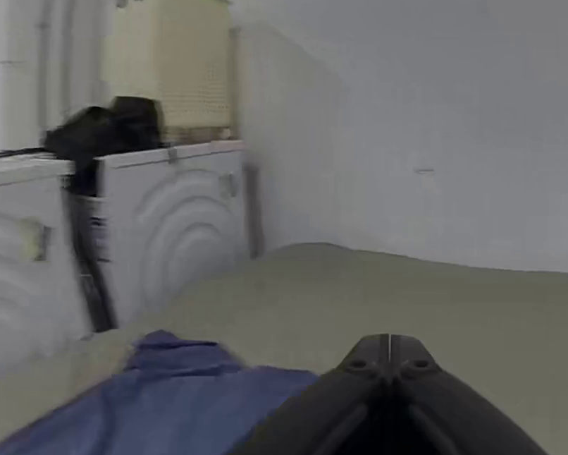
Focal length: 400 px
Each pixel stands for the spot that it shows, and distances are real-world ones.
Determine the distance from the spot at (235, 417) to the spot at (60, 87).
About 160.3 cm
how far the spot at (223, 343) from the spot at (521, 227)
About 85.0 cm
closest to cam between the spot at (102, 15) and the spot at (521, 227)?
The spot at (521, 227)
Estimate depth: the spot at (499, 164).
About 99.3 cm
